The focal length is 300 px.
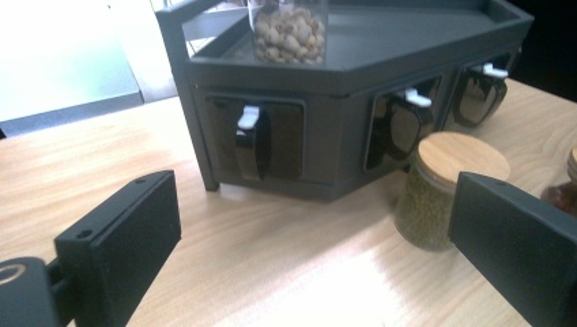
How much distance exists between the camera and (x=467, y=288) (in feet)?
0.787

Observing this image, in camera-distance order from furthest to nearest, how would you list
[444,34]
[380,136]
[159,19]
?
[444,34] > [380,136] > [159,19]

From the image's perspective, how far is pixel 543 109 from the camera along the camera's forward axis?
46.0 cm

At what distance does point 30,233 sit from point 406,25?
1.512 feet

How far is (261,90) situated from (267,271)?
0.490ft

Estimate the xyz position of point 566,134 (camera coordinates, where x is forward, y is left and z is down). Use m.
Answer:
(0.410, -0.389, -0.041)

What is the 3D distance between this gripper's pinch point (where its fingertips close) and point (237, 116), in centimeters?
14.5

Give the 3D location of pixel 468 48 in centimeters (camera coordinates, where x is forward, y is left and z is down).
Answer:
(26.8, -16.5, -10.5)

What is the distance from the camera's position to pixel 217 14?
1.762 metres

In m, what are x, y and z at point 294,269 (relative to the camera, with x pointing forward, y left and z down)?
(0.252, -0.005, 0.090)

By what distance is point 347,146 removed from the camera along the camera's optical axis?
251 mm

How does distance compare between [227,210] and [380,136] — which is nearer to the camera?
[380,136]

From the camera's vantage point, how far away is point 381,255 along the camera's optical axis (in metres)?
0.263

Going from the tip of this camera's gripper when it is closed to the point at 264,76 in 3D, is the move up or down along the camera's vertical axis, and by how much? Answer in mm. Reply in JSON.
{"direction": "up", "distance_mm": 72}

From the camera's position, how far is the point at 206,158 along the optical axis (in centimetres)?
28.8

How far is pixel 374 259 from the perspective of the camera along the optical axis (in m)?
0.259

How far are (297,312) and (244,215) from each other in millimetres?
106

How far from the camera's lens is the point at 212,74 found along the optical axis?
0.749ft

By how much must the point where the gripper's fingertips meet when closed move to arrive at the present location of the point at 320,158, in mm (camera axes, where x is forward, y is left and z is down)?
(143, -18, -12)

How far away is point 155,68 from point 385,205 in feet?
6.851

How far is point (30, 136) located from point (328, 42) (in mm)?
409

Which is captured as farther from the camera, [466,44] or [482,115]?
[482,115]

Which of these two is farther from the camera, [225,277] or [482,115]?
[482,115]

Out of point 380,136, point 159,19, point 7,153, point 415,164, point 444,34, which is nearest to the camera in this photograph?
point 159,19

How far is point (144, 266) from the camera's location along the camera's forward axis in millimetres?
73

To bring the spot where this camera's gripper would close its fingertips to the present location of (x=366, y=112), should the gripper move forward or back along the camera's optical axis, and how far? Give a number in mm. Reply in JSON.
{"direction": "forward", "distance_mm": 126}

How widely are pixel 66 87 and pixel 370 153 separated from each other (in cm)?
171.6
